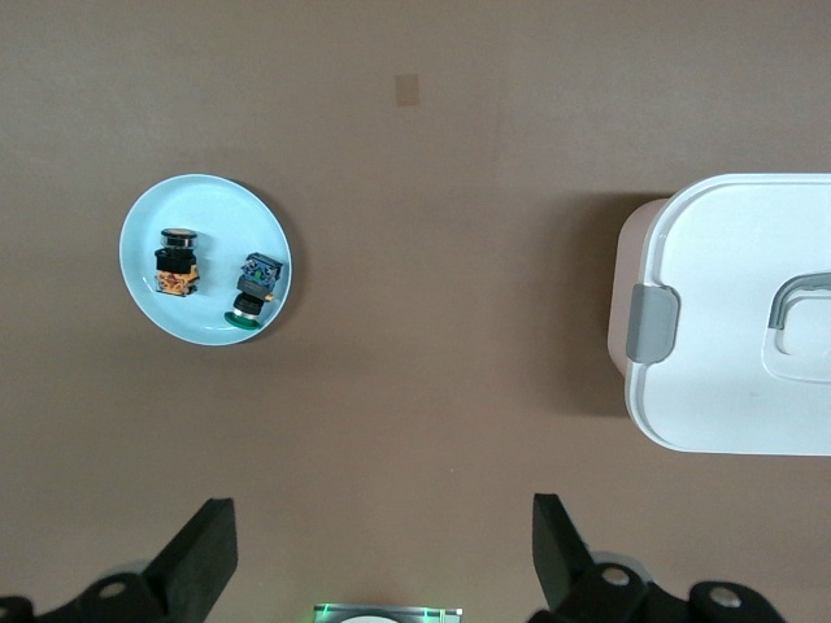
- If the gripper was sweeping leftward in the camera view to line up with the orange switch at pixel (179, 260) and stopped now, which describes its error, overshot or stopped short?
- stopped short
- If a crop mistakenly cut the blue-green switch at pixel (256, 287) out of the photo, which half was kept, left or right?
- right
